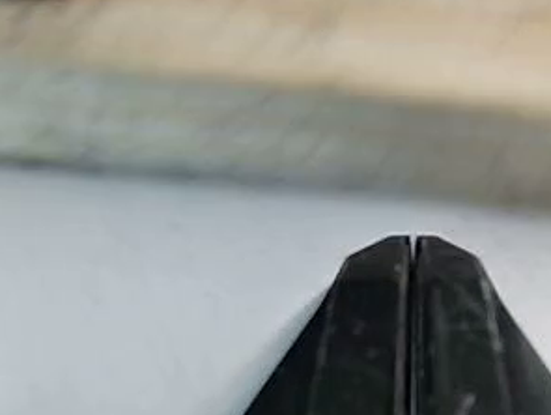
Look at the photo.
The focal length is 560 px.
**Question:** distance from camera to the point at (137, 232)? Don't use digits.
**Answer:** ten centimetres

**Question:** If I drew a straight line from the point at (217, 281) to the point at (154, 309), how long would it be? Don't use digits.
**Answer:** one centimetre

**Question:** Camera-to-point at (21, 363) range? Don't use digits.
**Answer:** ten centimetres

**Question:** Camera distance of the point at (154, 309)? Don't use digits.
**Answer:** ten centimetres

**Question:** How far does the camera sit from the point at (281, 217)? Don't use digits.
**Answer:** ten centimetres

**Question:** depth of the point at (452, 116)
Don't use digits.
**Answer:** nine centimetres

